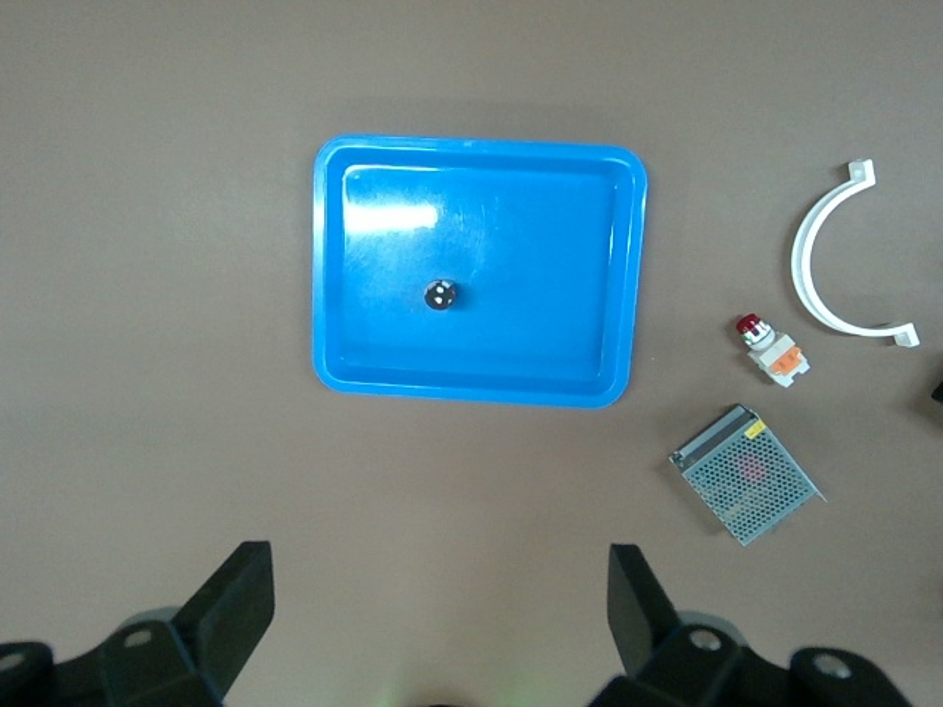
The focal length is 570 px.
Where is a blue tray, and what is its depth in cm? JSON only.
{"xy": [476, 261], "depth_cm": 60.9}
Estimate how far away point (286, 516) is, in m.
0.669
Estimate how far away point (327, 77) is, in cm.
58.2
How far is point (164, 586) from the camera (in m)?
0.692
